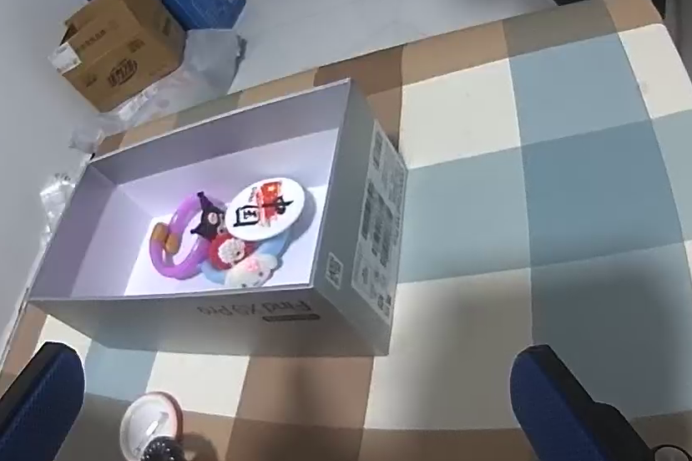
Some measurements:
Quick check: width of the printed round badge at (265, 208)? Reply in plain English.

About 44 millimetres across.

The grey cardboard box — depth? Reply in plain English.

Somewhere near 164 millimetres.

